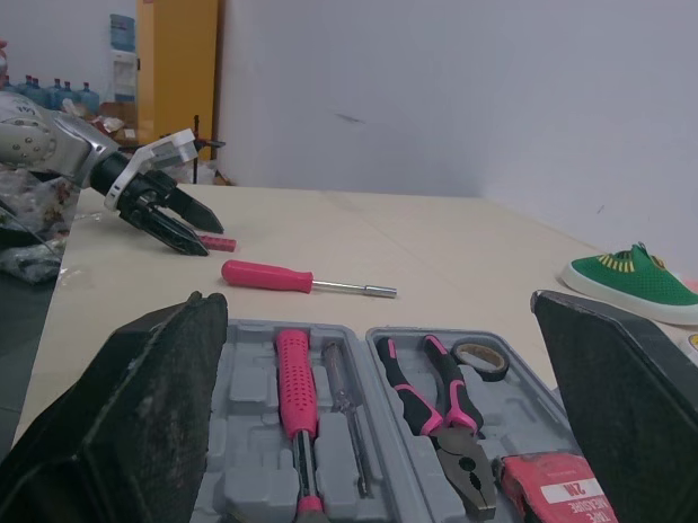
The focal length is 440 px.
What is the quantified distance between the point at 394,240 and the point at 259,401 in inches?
16.07

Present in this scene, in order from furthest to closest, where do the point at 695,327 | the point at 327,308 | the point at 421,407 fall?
the point at 695,327
the point at 327,308
the point at 421,407

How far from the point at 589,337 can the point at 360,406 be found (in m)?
0.209

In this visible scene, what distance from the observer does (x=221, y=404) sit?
266 mm

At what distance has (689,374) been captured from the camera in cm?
6.0

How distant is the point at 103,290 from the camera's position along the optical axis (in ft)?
1.253

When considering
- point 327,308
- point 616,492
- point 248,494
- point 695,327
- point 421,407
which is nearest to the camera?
point 616,492

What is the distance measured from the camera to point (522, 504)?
223 mm

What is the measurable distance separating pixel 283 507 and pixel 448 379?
0.484ft

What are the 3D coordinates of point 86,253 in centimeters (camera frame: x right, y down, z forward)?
(-25.4, -0.8, 43.0)

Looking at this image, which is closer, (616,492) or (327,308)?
(616,492)

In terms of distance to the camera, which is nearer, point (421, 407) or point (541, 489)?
point (541, 489)

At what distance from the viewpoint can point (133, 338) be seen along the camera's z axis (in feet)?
0.225

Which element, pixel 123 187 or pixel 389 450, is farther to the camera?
pixel 123 187

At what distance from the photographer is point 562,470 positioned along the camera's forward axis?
0.235 m

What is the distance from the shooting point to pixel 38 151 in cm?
42.5

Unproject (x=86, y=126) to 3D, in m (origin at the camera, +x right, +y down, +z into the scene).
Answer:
(-0.275, -0.141, 0.465)

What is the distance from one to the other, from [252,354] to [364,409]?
0.094m

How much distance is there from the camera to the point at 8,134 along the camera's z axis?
399 millimetres

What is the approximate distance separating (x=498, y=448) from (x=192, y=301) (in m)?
0.236

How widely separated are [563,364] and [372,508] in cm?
16.1

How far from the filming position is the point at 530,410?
0.981 feet

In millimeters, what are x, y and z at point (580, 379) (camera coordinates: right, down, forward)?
(42, 22, 80)
